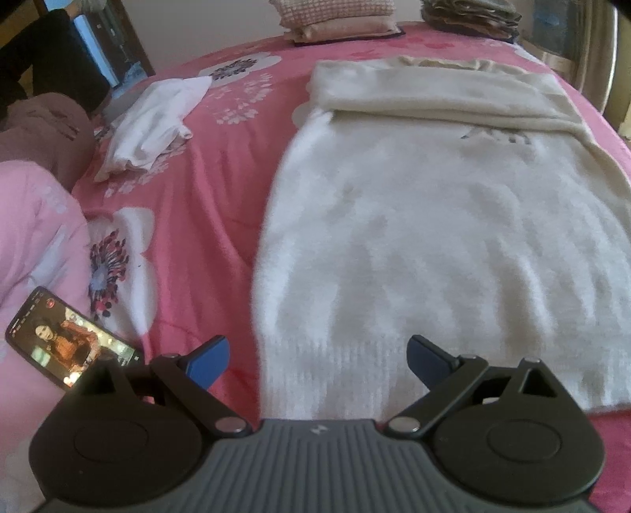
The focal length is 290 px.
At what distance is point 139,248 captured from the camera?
1.012 ft

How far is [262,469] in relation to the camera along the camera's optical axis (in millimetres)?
47

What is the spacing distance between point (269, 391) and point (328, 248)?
0.125 meters

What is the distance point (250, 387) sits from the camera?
210 mm

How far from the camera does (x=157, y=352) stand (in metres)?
0.239

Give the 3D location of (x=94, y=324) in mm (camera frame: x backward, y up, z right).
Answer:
(-234, -55, -228)

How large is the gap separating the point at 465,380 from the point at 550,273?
0.623 feet

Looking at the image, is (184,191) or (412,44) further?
(412,44)

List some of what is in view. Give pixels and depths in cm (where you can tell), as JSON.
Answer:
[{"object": "cream fuzzy sweater", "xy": [434, 236], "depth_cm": 23.4}, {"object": "pink flowered bedspread", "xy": [205, 205], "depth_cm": 31.0}, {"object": "lit phone", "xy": [66, 347]}, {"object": "white garment", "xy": [154, 122], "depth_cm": 39.2}]

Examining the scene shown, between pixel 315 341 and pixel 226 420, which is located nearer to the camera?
pixel 226 420

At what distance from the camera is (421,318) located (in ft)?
0.660

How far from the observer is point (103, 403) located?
57 mm

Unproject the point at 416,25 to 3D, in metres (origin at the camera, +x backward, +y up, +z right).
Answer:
(-0.616, 0.732, 0.294)

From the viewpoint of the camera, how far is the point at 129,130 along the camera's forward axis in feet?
1.247

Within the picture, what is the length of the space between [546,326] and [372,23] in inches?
29.81

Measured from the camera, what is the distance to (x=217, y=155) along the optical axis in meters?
0.368

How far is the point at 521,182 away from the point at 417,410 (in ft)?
0.913

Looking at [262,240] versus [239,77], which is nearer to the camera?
[262,240]
